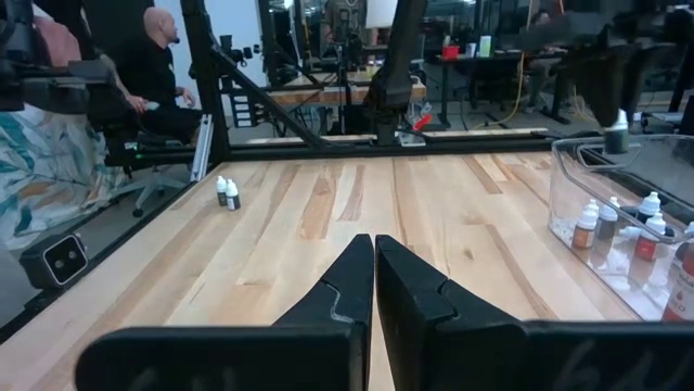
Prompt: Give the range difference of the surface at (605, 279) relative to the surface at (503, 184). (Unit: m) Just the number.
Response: -0.232

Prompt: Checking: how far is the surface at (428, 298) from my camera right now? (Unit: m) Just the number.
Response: 0.070

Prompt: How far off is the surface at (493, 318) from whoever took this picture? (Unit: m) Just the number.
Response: 0.061

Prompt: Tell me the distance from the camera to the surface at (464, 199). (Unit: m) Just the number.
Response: 0.542

